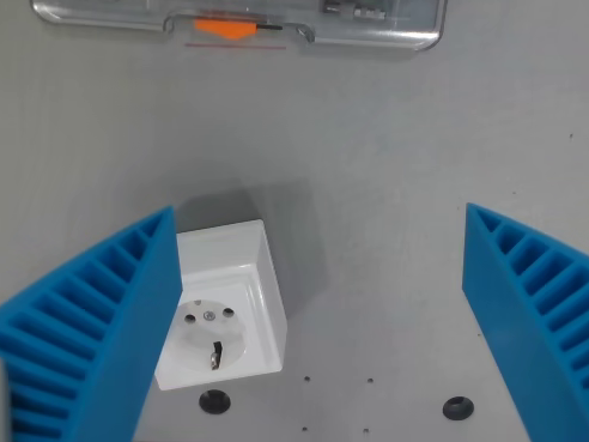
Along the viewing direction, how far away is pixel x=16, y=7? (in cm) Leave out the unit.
32.1

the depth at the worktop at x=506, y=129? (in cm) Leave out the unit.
34.2

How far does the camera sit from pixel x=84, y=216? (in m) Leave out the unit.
0.366

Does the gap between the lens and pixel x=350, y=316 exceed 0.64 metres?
No

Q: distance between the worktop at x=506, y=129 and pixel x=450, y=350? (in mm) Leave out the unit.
129

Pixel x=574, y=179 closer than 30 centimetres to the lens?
No

